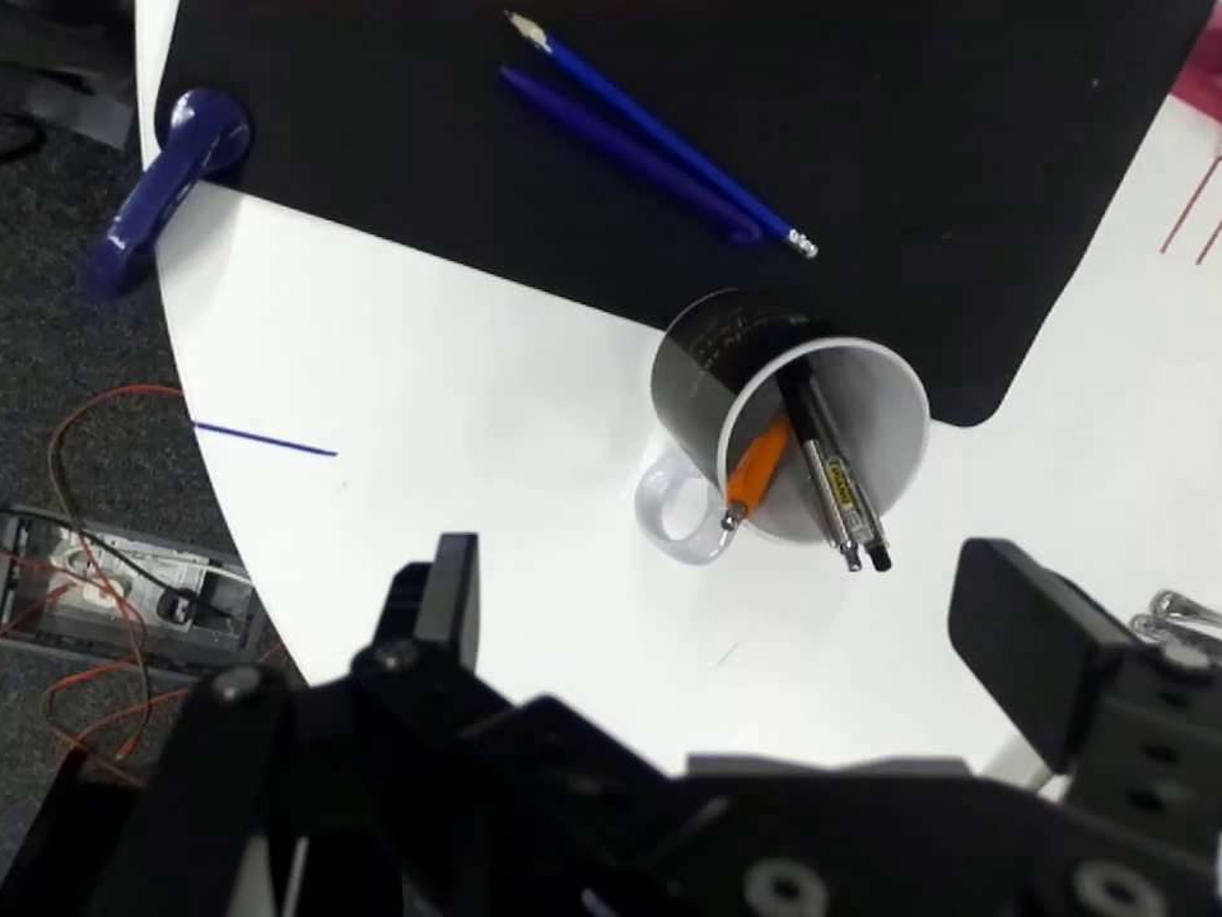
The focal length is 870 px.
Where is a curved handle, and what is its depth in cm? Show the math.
Pixel: (206, 138)
Endpoints: (115, 298), (229, 95)
Size in the image = √((229 − 115)² + (298 − 95)²) = 233 px
Real size ≈ 9.4 cm
Distance from the camera = focal length × real size ÷ size in the image = 870 × 9.4 ÷ 233 = 35.1 cm
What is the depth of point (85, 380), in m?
1.079
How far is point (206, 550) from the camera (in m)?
1.185
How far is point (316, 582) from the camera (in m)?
0.435
